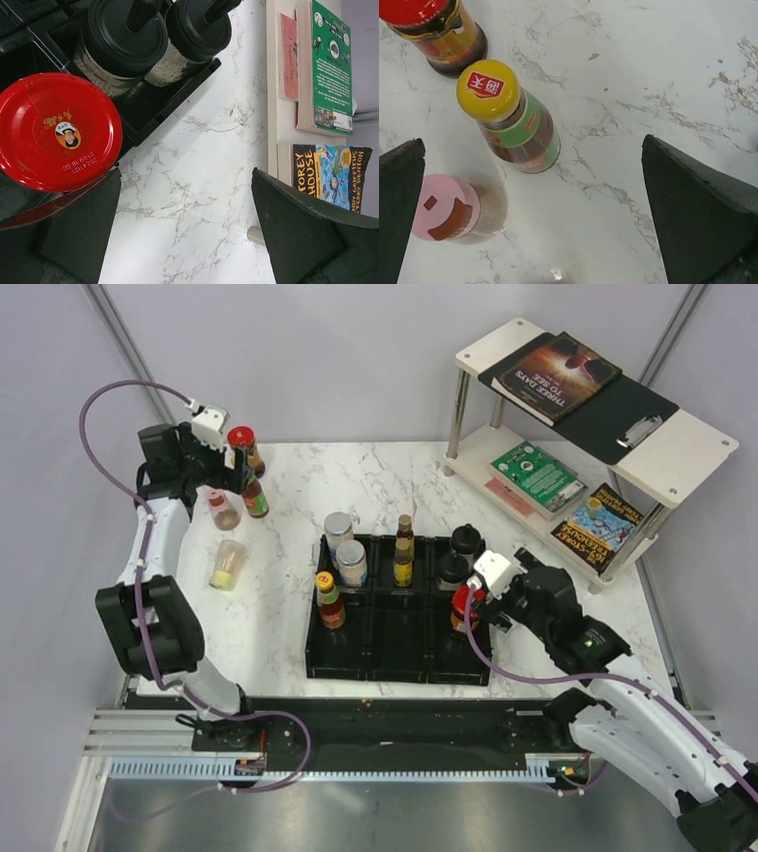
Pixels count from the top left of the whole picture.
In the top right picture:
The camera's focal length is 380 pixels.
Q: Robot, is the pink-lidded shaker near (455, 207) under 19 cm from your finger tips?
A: Yes.
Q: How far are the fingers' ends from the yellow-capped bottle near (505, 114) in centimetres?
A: 5.6
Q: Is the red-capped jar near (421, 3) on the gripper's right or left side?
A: left
